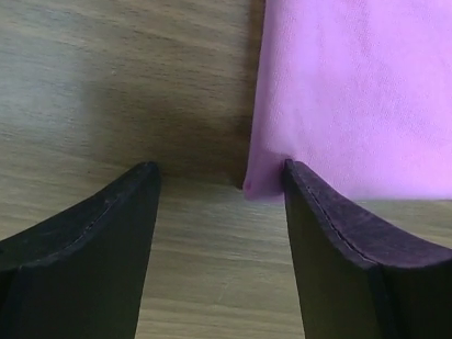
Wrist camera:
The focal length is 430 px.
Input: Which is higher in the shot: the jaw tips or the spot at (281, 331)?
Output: The jaw tips.
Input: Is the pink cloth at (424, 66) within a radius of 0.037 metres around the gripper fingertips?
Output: No.
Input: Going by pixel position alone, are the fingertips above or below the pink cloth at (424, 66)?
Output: Below.
